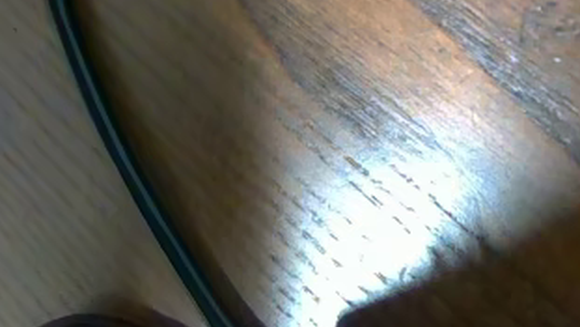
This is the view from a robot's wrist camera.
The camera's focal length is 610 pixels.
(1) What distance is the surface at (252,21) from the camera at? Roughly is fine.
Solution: Approximately 9 cm.
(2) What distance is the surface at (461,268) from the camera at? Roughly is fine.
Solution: Approximately 8 cm.
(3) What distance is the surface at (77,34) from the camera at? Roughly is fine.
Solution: Approximately 11 cm.
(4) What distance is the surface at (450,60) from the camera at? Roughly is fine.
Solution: Approximately 8 cm.
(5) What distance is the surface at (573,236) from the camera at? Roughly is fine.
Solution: Approximately 8 cm.
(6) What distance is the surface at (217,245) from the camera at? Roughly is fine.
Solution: Approximately 10 cm.
